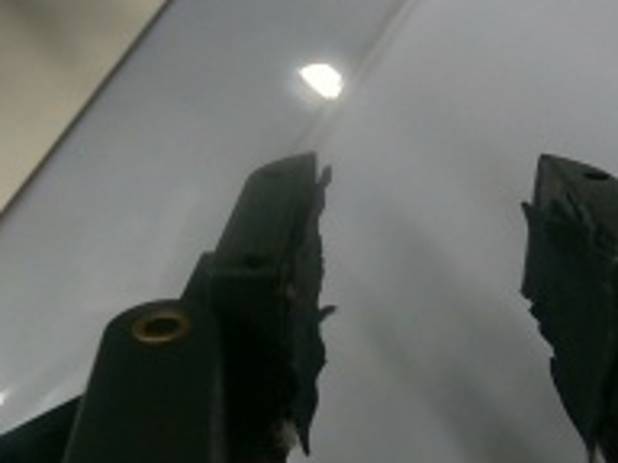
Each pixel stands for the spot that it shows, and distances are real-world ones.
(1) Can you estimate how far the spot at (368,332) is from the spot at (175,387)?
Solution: distance from the spot at (175,387) to the spot at (368,332) is roughly 8.9 cm
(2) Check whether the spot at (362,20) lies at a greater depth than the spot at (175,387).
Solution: Yes
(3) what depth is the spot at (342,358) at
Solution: The spot at (342,358) has a depth from the camera of 14.8 cm.
